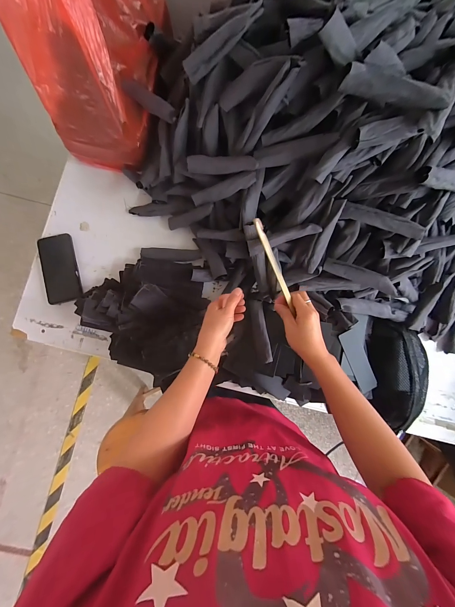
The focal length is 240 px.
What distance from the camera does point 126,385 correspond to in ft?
4.411

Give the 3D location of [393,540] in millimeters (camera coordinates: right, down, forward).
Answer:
(150, 214, 221)

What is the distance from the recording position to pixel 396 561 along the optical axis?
0.666 feet

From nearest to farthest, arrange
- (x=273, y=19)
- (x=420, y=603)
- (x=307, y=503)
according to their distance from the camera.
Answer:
(x=420, y=603) < (x=307, y=503) < (x=273, y=19)

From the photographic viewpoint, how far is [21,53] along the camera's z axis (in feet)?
1.358

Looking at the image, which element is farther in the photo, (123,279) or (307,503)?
(123,279)

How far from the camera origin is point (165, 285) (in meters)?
0.574

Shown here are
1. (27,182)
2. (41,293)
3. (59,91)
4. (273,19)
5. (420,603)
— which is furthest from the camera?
(27,182)

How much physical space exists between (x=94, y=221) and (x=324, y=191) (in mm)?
544

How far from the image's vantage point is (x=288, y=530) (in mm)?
213

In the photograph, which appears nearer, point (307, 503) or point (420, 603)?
point (420, 603)

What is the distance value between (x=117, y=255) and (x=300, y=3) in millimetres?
578

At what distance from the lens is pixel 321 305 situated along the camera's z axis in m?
0.533

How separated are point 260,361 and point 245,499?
34.1cm

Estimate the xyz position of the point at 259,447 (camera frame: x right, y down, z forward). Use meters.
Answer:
(0.044, 0.198, 0.335)

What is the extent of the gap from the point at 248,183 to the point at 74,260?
1.495ft

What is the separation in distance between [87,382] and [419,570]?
4.808 ft

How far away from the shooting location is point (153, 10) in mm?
503

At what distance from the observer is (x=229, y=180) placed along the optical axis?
1.623 ft

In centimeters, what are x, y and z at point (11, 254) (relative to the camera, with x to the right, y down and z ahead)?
(-115.6, -26.4, 131.0)

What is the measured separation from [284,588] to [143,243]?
62.8cm

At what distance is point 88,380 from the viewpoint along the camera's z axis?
4.358 feet

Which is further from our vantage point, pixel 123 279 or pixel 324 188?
pixel 123 279
